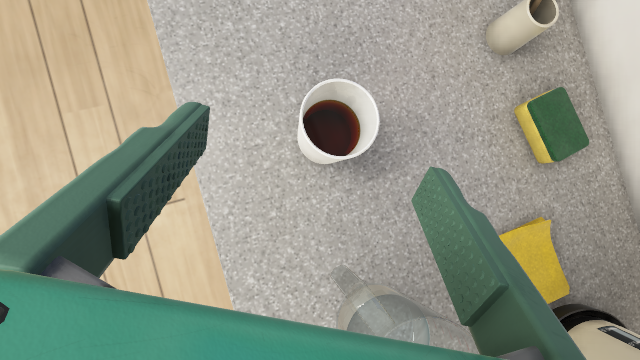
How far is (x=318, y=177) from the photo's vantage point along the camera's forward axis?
40.7 centimetres

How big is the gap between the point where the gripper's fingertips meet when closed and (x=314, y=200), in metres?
0.261

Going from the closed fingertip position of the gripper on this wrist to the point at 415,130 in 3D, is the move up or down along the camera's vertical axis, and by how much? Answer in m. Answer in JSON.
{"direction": "up", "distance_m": 0.060}

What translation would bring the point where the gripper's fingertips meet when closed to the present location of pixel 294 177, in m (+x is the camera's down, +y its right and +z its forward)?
(0.007, -0.033, 0.256)

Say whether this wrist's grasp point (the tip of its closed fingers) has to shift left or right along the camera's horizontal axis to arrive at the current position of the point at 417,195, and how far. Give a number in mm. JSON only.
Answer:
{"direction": "right", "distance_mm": 49}

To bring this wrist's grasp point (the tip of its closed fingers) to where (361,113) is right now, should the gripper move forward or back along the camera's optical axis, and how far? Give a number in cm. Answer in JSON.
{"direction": "forward", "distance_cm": 20.8}

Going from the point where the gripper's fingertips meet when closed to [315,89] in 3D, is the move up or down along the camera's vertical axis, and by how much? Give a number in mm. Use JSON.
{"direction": "up", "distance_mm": 82}

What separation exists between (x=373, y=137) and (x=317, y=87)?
0.253 ft

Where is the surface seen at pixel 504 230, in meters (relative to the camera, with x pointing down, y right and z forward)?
(0.074, 0.270, 0.445)

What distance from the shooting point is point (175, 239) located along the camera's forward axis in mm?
1224

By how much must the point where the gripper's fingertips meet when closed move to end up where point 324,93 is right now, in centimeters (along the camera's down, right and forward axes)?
(-8.6, 0.5, 19.5)

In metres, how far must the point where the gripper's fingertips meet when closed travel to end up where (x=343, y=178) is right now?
0.269

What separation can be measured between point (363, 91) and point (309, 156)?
106mm

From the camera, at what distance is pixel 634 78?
1.431 feet

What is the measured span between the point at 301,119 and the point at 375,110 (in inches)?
3.11

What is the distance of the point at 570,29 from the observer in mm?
484

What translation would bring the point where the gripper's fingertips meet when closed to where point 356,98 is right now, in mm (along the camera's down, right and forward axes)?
(-80, 41, 194)

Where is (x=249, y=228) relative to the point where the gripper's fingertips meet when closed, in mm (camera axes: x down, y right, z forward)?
(73, -90, 244)

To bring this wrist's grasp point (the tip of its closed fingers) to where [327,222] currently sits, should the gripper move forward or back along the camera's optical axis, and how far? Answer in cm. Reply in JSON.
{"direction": "forward", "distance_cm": 26.0}

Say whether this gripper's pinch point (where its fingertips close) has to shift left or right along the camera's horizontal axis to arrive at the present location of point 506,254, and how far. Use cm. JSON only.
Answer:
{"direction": "right", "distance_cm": 6.2}
